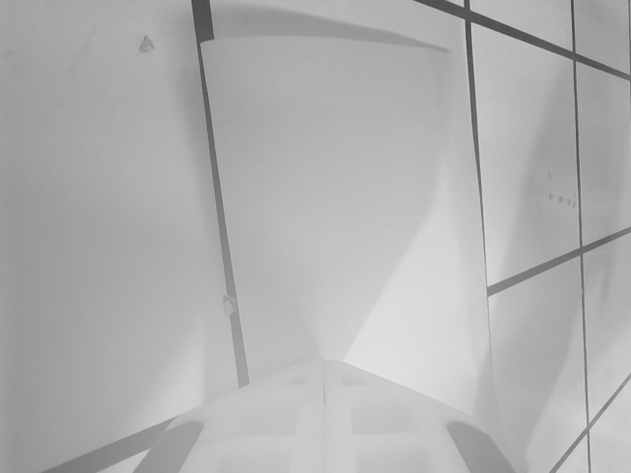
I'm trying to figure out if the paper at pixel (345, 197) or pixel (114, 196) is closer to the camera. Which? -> pixel (114, 196)
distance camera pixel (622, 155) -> 24.7 centimeters
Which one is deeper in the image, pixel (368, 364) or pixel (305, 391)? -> pixel (368, 364)
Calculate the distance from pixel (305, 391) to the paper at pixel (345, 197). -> 4.8 centimeters
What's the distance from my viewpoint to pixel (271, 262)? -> 8.7 centimeters
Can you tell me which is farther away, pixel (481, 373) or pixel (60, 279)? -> pixel (481, 373)
